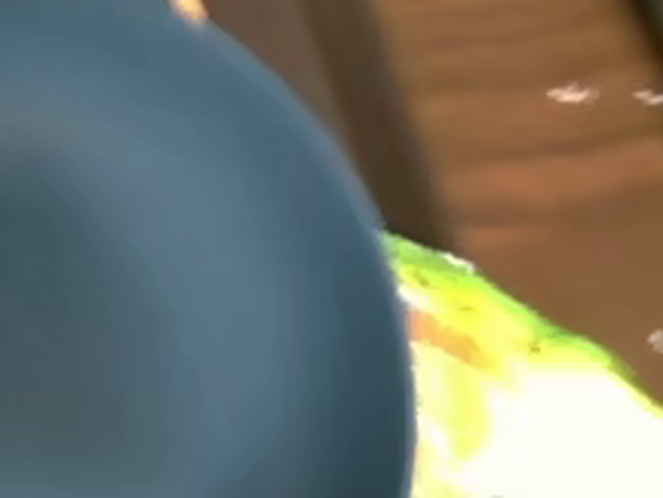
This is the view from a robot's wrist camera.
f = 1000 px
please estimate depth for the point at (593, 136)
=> The depth at the point at (593, 136) is 32.9 cm.
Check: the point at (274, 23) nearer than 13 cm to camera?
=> No.
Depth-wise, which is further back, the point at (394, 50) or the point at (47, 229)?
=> Of the point at (394, 50) and the point at (47, 229), the one sitting further away is the point at (394, 50).
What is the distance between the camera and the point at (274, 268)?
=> In camera coordinates, the point at (274, 268) has a depth of 22.7 cm.
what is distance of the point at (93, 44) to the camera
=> From the viewpoint of this photo, the point at (93, 44) is 22.0 cm away.
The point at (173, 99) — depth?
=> The camera is separated from the point at (173, 99) by 22.3 cm.
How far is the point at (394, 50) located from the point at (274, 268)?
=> The real-world distance between the point at (394, 50) and the point at (274, 268) is approximately 11.5 cm.
